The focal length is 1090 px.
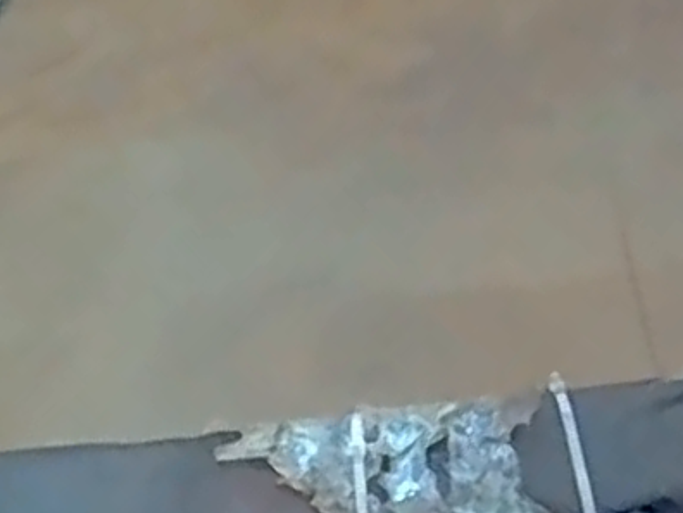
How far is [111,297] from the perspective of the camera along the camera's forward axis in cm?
203.6

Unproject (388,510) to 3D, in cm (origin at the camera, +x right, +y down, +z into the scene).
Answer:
(3.2, 16.9, 72.1)

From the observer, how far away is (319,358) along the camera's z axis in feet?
5.827

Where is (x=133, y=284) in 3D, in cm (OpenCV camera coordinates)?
(-36.6, 5.1, 201.7)

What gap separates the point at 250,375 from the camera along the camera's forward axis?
5.963 ft

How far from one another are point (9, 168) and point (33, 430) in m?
0.834

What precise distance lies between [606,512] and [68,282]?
1.707 metres

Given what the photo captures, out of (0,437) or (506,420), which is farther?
(0,437)

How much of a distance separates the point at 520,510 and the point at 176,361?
1.244 metres

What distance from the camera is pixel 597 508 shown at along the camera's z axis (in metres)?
0.702

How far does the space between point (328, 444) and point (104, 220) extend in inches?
70.33

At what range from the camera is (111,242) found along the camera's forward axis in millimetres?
2374

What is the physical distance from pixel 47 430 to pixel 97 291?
29.1cm

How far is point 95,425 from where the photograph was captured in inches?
75.09

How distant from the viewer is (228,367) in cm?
183.6

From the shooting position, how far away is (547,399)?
0.756 m

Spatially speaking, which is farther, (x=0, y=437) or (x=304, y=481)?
(x=0, y=437)

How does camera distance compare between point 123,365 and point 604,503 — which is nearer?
point 604,503

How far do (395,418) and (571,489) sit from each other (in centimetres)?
13.7

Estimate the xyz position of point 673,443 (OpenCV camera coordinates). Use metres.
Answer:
(0.225, 0.127, 0.714)

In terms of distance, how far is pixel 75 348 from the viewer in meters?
2.020
